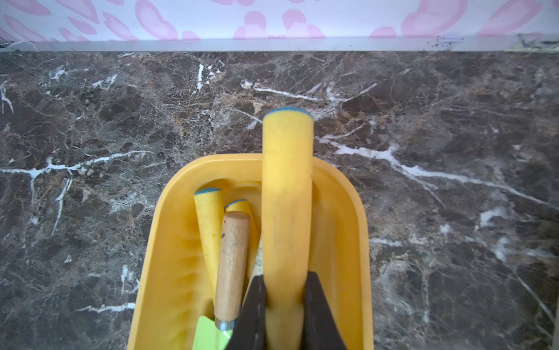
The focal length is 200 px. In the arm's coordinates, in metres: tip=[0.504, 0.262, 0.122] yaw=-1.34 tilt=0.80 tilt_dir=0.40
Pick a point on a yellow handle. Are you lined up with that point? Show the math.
Yellow handle: at (288, 123)
Going straight down, the gripper lands at: (278, 287)
Error right in the image: about 0.009 m
Error up in the image: about 0.065 m
Image right, in the arm's axes = (cos(yaw), sin(yaw)) = (cos(-1.34), sin(-1.34)) = (0.229, -0.973)
Image up, in the arm's axes = (-sin(yaw), cos(yaw)) = (0.973, 0.229)
Move = error right * image right + error up * image up = 0.009 * (0.229, -0.973) + 0.065 * (0.973, 0.229) = (0.065, 0.006) m
Target = tip + move = (0.504, 0.262) + (0.065, 0.006) = (0.569, 0.268) m
Length of the move = sqrt(0.065^2 + 0.006^2) = 0.065 m
Lined up (within 0.02 m)? 0.065 >= 0.02, so no
